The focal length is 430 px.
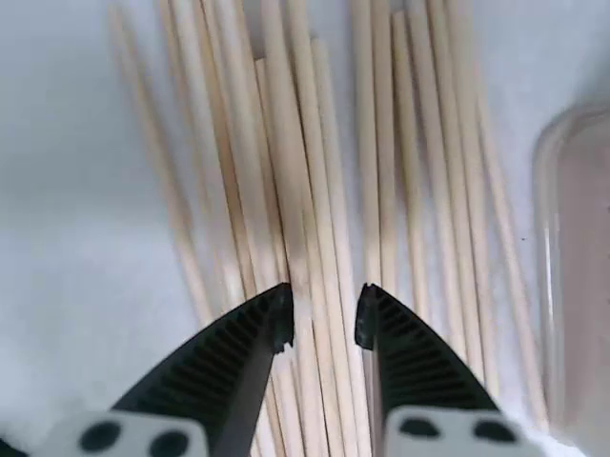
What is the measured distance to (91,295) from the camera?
145mm

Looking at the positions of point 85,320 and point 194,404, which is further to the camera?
point 85,320

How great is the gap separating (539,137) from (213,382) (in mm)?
141

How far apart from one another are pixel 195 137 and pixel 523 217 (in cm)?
12.4

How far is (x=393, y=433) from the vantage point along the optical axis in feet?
0.24

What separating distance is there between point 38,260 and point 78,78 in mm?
59

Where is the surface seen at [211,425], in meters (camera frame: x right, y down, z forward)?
(-0.019, 0.036, 0.080)

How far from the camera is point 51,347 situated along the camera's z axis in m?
0.15

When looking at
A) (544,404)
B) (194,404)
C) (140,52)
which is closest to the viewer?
(194,404)

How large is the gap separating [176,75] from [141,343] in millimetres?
91

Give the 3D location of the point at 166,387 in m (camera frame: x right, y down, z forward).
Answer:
(-0.030, 0.032, 0.088)

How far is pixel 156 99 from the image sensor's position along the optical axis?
134 mm

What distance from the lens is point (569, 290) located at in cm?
17.2

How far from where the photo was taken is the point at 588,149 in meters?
0.16

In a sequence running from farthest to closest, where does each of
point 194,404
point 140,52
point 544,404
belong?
point 544,404
point 140,52
point 194,404

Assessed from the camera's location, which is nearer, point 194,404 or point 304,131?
point 194,404

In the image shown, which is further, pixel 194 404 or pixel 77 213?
pixel 77 213

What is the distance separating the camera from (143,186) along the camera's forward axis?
0.14 meters

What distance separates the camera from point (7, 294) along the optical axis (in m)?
0.14

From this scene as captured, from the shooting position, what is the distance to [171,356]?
97 mm

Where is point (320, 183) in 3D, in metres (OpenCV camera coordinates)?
(0.002, -0.016, 0.145)

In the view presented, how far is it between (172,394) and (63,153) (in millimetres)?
87

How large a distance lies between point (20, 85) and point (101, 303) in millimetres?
72
